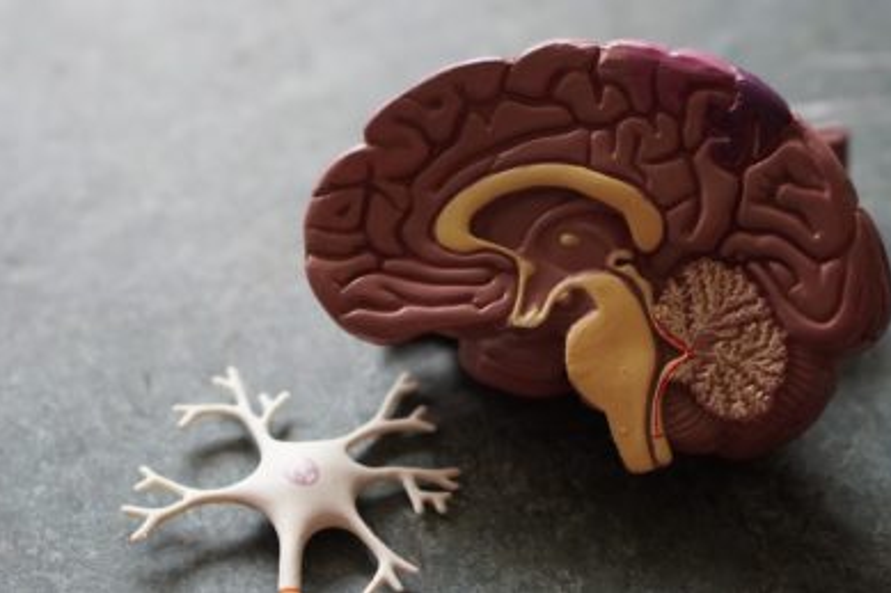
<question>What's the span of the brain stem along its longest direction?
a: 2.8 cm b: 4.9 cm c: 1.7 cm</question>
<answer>b</answer>
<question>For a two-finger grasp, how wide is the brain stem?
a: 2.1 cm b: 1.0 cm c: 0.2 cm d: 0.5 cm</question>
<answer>a</answer>
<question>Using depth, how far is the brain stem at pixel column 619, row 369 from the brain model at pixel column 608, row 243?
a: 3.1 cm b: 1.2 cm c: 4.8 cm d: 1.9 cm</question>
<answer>a</answer>
